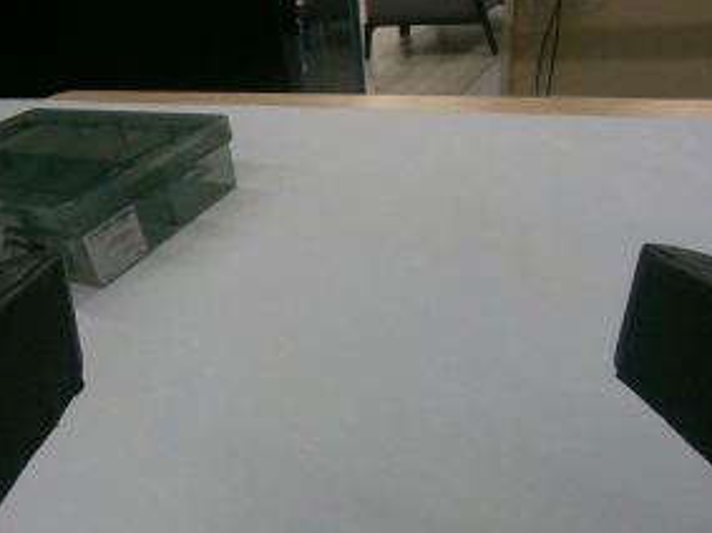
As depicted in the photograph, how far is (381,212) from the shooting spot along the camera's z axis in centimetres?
31.0

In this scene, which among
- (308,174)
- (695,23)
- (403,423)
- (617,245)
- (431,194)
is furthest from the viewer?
(695,23)

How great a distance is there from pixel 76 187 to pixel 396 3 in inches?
131.47

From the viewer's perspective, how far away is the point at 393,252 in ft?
0.894

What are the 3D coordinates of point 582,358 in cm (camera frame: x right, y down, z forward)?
(7.9, 3.2, 19.9)

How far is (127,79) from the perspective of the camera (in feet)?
4.074

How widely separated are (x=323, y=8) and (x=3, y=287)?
2.038 m

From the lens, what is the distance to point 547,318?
0.220 metres

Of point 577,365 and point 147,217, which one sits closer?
point 577,365

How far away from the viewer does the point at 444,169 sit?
0.347 meters

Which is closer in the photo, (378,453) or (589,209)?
(378,453)

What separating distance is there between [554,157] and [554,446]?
0.724ft

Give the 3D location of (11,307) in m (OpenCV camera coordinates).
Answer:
(-0.046, 0.006, 0.069)

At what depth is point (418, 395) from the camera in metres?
0.191

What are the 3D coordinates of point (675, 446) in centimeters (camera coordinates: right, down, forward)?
(9.2, 5.2, 16.5)

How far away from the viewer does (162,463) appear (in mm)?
176

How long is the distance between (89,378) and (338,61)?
204.7cm

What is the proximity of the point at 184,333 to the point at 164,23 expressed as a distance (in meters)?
1.309

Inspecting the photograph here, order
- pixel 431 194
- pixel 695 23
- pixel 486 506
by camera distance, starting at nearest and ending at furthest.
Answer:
pixel 486 506 → pixel 431 194 → pixel 695 23

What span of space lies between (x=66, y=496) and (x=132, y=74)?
4.210ft

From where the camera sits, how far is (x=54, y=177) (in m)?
0.317

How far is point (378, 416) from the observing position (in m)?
0.185

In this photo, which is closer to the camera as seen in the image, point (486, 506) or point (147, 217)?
point (486, 506)
